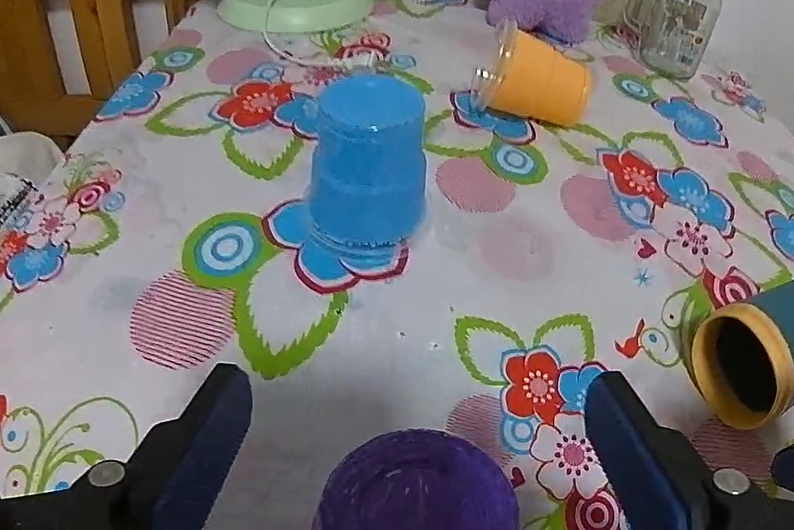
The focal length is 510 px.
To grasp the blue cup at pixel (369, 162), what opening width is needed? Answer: 5.9 cm
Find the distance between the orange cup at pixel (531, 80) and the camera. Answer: 36.0 cm
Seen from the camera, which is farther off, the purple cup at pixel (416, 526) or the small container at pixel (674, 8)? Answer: The small container
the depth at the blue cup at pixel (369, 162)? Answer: 24.4 cm
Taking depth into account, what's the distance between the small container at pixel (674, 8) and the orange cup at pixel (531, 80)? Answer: 26.3 cm
